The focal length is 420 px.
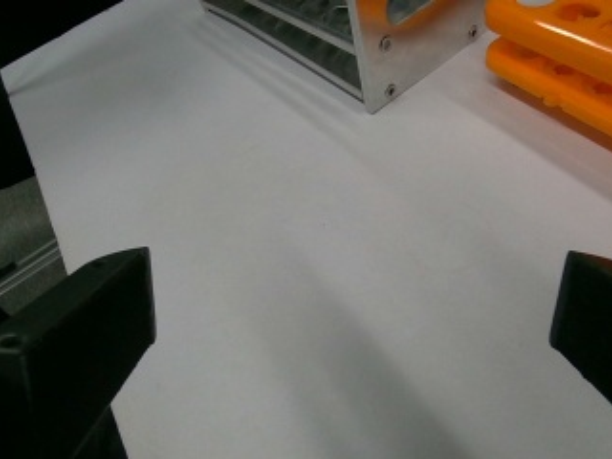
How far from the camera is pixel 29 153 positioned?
1.091 ft

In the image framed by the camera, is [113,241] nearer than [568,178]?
No

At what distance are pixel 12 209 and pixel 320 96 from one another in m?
1.53

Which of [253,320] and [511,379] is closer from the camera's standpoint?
[511,379]

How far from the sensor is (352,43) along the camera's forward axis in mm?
225

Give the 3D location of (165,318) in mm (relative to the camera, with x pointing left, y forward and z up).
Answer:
(70, 209, -45)

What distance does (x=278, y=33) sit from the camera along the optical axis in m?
0.30

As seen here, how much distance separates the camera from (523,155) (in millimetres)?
206

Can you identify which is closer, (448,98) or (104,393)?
(104,393)

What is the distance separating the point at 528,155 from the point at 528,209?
0.109 feet

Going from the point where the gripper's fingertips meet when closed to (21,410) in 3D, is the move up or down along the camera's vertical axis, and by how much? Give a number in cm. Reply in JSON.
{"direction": "down", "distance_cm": 1.8}

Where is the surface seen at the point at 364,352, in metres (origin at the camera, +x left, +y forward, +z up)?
(-0.024, 0.172, -0.051)

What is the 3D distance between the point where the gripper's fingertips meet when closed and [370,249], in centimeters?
8.9

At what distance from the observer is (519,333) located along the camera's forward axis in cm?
15.9

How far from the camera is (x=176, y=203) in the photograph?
25.4 centimetres

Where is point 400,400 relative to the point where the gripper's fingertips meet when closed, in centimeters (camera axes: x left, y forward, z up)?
(-2.6, 4.5, -5.9)

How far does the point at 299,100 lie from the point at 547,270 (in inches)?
7.23

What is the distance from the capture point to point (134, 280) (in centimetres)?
8.4

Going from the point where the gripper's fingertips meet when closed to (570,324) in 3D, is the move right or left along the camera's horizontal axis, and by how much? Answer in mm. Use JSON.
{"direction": "right", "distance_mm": 46}

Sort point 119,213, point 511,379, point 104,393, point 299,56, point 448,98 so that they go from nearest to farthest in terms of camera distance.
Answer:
1. point 104,393
2. point 511,379
3. point 448,98
4. point 119,213
5. point 299,56

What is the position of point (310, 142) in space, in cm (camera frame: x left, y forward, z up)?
(-0.3, 25.3, 5.3)

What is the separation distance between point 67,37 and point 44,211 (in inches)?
43.66

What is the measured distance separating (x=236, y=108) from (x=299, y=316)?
0.17 metres

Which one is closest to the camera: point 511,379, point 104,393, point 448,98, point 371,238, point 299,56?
point 104,393

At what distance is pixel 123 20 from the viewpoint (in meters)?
0.43

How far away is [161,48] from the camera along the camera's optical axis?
37.4 centimetres
